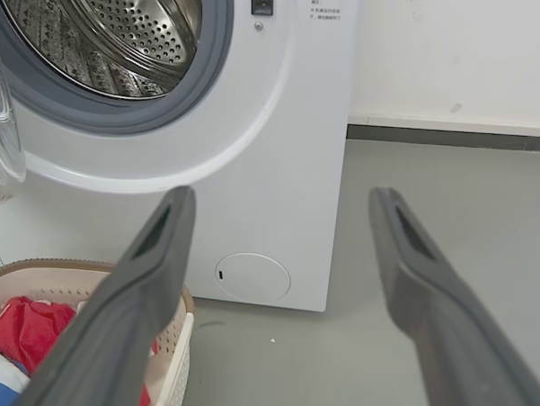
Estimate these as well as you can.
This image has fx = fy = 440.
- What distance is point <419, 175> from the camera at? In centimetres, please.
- It's about 103.5 centimetres away.
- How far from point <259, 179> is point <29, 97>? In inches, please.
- Straight line: 12.1 inches.
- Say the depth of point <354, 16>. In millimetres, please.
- It's 409 millimetres away.
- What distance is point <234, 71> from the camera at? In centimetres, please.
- About 48.3 centimetres.
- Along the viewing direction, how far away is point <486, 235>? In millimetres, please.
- Depth: 877 millimetres.
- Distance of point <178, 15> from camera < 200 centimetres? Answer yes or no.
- yes
